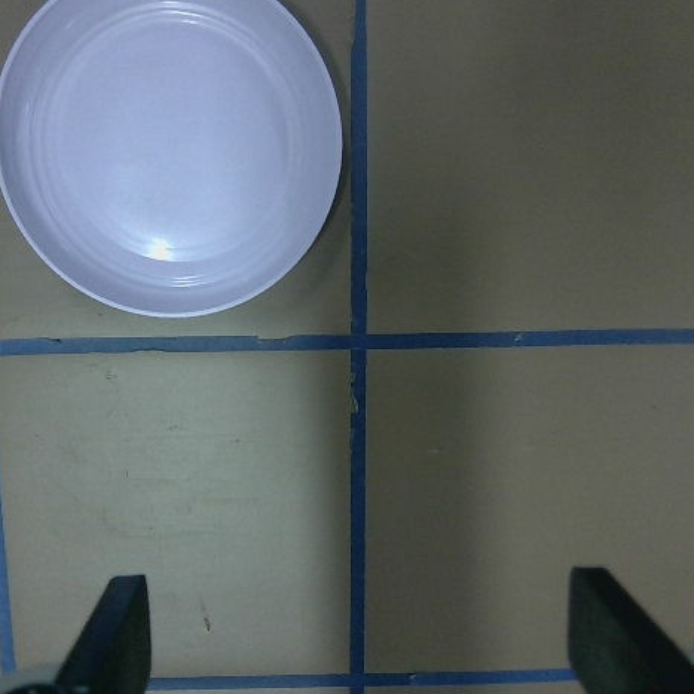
Operator: Find the gripper displacement, left-right and up-down in the camera view, that aligns it with the plate at pixel (167,146).
Robot: It needs 96 mm left and 145 mm up.
Operator: Still short of the plate at pixel (167,146) after the jaws advance 400 mm straight ahead? Answer yes or no.
Robot: no
